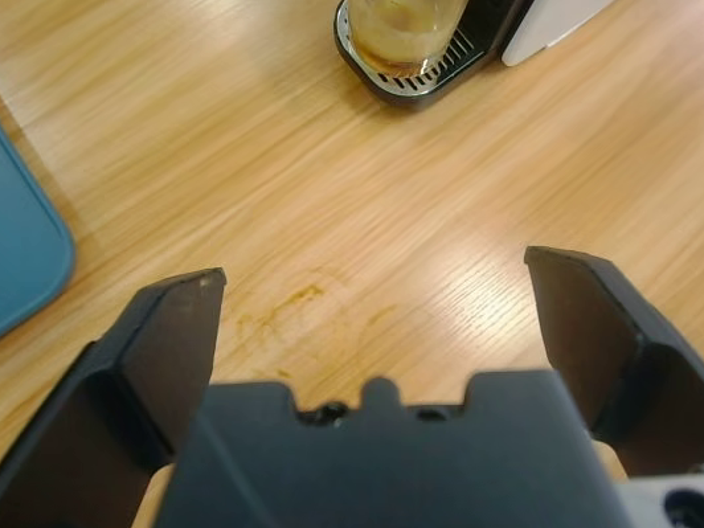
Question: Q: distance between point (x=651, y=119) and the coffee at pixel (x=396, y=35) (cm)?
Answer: About 21.1 cm

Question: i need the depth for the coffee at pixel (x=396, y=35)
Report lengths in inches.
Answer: About 8.9 in

